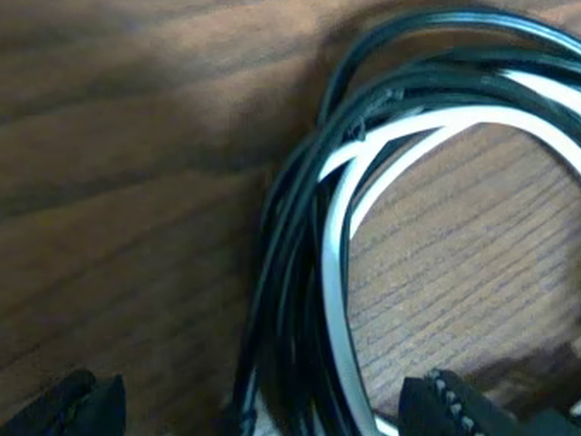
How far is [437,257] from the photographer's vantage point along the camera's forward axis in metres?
0.132

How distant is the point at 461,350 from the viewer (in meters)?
0.133

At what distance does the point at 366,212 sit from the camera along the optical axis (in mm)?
124

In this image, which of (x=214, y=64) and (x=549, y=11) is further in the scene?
(x=549, y=11)

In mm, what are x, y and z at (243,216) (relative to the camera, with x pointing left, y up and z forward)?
(10, 0, 116)

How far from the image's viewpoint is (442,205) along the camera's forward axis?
0.435ft

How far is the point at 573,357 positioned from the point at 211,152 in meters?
0.104

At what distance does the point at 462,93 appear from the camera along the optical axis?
0.420ft

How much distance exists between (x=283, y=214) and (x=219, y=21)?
0.043 m

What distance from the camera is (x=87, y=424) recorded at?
73mm

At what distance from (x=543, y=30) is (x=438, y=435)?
4.22 inches

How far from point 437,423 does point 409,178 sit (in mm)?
66

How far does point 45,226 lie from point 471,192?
0.095 meters

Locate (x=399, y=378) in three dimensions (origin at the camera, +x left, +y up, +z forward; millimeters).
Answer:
(-24, -36, 127)

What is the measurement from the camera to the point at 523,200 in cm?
14.1

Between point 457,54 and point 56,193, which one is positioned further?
point 457,54

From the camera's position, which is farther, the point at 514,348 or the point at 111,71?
the point at 514,348

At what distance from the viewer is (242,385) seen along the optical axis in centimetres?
10.9

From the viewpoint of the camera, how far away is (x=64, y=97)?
104 millimetres

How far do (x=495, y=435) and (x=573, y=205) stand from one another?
3.67 inches

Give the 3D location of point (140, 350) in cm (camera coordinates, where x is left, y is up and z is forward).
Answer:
(2.9, -2.6, 10.8)
